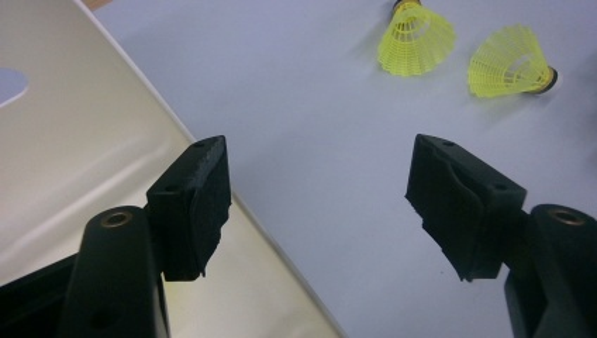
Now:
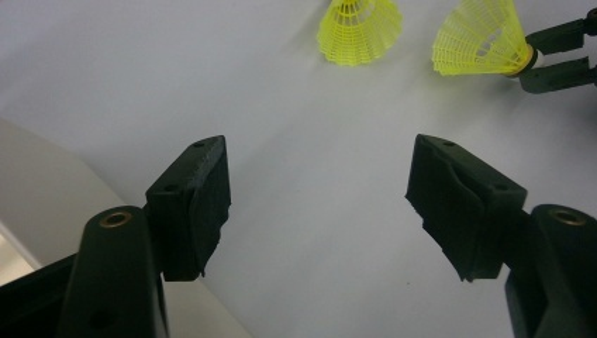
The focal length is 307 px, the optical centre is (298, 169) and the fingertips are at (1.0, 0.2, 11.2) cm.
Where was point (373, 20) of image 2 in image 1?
[427, 38]
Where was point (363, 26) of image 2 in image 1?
[417, 42]
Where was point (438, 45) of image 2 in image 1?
[472, 69]
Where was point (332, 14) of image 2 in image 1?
[391, 30]
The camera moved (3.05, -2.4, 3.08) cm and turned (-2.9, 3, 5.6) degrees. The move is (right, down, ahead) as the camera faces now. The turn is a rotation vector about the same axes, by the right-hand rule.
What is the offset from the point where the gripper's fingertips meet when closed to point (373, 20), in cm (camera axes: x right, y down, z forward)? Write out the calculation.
In image 1: (427, 38)
Lens distortion: small
Corrected for the turn = (427, 38) rotated by (2.9, -3, -5.6) degrees = (397, 11)
Disparity in x = 397 - 373 = 24 px
Pixels from centre = 397 - 298 = 99 px
Depth = (focal length * move right - pixels from centre * move ahead) / disparity = (307 * 3.05 - 99 * 3.08) / 24 = (936.35 - 304.92) / 24 = 631.43 / 24 = 26.3 cm
Right of the camera ≈ 6.5 cm
Down from the camera ≈ -12.9 cm
Offset = (right, down, depth) - fingertips = (6.5, -12.9, 26.3) - (1.0, 0.2, 11.2) = (5.5, -13.1, 15.1) cm
Between the fingers? no
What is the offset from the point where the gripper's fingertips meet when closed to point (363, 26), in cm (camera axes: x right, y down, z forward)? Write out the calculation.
In image 1: (417, 42)
Lens distortion: small
Corrected for the turn = (417, 42) rotated by (2.9, -3, -5.6) degrees = (388, 15)
Disparity in x = 388 - 363 = 25 px
Pixels from centre = 388 - 298 = 90 px
Depth = (focal length * move right - pixels from centre * move ahead) / disparity = (307 * 3.05 - 90 * 3.08) / 25 = (936.35 - 277.2) / 25 = 659.15 / 25 = 26.4 cm
Right of the camera ≈ 5.7 cm
Down from the camera ≈ -12.4 cm
Offset = (right, down, depth) - fingertips = (5.7, -12.4, 26.4) - (1.0, 0.2, 11.2) = (4.7, -12.6, 15.2) cm
Between the fingers? no
